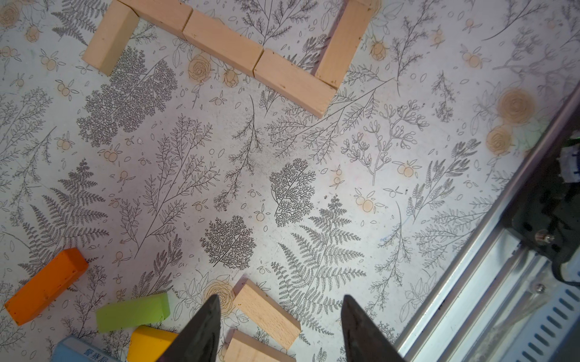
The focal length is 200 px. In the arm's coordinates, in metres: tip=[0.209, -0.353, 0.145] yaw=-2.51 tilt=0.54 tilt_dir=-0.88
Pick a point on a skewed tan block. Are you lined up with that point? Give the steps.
Skewed tan block: pixel (117, 25)
Going straight down, the gripper lands at: (286, 244)
Gap right in the image ≈ -0.186 m
Gap up in the image ≈ 0.228 m
Image right, in the arm's axes = (cos(yaw), sin(yaw)) = (cos(-2.51), sin(-2.51)) = (-0.807, -0.590)
Image up, in the arm's axes = (-sin(yaw), cos(yaw)) = (0.590, -0.807)
Move = gap right × image right + gap up × image up = -0.186 × (-0.807, -0.590) + 0.228 × (0.590, -0.807) = (0.285, -0.074) m
New position = tip + move = (0.209, -0.353) + (0.285, -0.074) = (0.494, -0.427) m
Length of the move = √(0.285² + (-0.074)²) = 0.294 m
Lined up (within 0.02 m)? 0.294 ≥ 0.02, so no
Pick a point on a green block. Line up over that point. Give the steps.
Green block: pixel (147, 309)
Going straight down, the gripper lands at: (286, 244)
Gap right in the image ≈ -0.151 m
Gap up in the image ≈ -0.066 m
Image right, in the arm's axes = (cos(yaw), sin(yaw)) = (cos(-2.51), sin(-2.51)) = (-0.807, -0.590)
Image up, in the arm's axes = (-sin(yaw), cos(yaw)) = (0.590, -0.807)
Move = gap right × image right + gap up × image up = -0.151 × (-0.807, -0.590) + (-0.066) × (0.590, -0.807) = (0.083, 0.142) m
New position = tip + move = (0.209, -0.353) + (0.083, 0.142) = (0.292, -0.211) m
Length of the move = √(0.083² + 0.142²) = 0.164 m
Lined up already (within 0.02 m)? 0.164 ≥ 0.02, so no
